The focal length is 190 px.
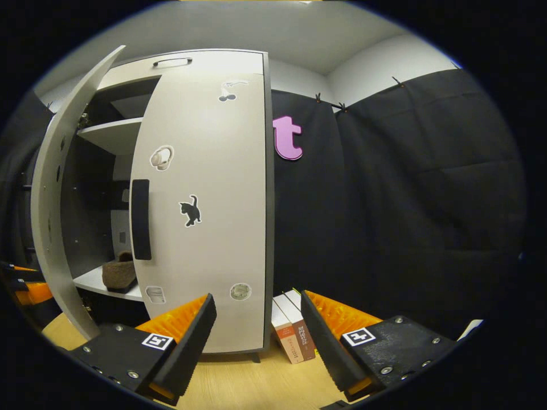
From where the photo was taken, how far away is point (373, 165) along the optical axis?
0.885 m

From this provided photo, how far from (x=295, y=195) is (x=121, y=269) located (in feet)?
2.747

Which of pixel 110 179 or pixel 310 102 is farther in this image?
pixel 310 102

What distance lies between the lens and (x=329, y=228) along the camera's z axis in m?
0.973

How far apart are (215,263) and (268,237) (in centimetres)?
11.0

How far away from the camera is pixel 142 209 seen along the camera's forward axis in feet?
0.673

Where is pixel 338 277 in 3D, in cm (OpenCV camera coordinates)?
(41.1, 49.6, 98.1)

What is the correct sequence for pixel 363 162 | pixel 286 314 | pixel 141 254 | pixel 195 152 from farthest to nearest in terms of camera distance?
pixel 363 162 > pixel 286 314 > pixel 195 152 > pixel 141 254

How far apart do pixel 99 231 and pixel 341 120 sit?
1.462m

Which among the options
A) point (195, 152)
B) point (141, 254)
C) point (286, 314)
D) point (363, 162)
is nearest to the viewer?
point (141, 254)

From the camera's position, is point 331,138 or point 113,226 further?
point 331,138

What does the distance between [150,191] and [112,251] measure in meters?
0.513

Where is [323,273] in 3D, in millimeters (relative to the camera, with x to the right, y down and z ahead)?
(301, 441, 958)

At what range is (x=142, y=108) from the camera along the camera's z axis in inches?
17.69

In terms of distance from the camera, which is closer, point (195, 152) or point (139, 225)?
point (139, 225)

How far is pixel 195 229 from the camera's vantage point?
0.270 m

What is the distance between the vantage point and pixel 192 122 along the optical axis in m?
0.276

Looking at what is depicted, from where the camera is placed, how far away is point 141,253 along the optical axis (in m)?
0.201

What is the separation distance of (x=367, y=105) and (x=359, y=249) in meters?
1.001

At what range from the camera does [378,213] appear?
85.0 centimetres

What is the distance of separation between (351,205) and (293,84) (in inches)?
59.80

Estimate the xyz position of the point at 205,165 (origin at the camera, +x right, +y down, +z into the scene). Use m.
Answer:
(-0.113, -0.076, 0.283)

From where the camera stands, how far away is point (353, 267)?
92.9 centimetres
